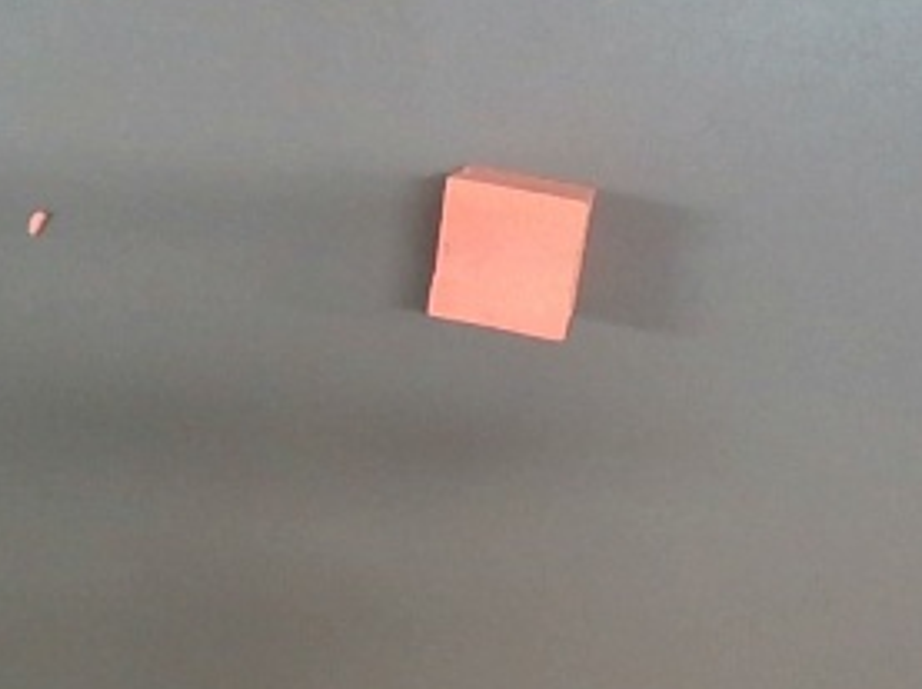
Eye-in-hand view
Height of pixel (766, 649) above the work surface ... 0.0 inches
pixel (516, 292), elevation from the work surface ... 2.3 inches
